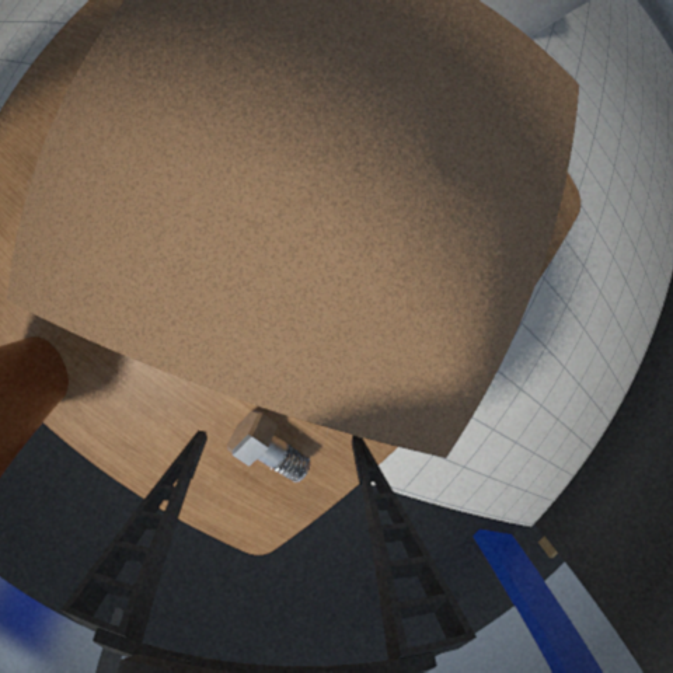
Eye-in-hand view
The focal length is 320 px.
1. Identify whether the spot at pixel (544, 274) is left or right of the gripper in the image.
Right
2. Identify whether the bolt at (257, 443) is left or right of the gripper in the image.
Left
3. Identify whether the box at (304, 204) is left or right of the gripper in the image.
Right
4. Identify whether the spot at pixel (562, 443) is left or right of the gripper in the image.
Right
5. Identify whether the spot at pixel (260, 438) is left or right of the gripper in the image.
Left
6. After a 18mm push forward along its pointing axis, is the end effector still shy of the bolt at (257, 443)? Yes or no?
No
